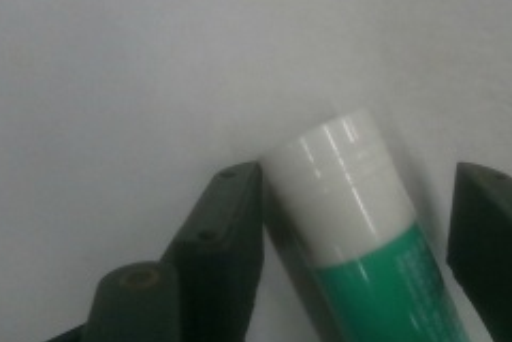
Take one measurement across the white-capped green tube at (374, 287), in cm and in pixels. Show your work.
Physical size ~ 2.3 cm
Edge pixels: (332, 307), (433, 261)
Apparent size = sqrt((433 - 332)**2 + (307 - 261)**2) = 111 px
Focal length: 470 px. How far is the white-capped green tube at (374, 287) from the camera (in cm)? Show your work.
Distance from the camera = focal length * physical size / apparent size = 470 * 2.3 / 111 = 9.7 cm
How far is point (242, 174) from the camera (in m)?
0.087
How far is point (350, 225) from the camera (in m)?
0.090
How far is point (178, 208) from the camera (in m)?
0.111
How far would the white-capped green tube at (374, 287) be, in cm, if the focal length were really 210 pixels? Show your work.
Distance from the camera = focal length * physical size / apparent size = 210 * 2.3 / 111 = 4.4 cm
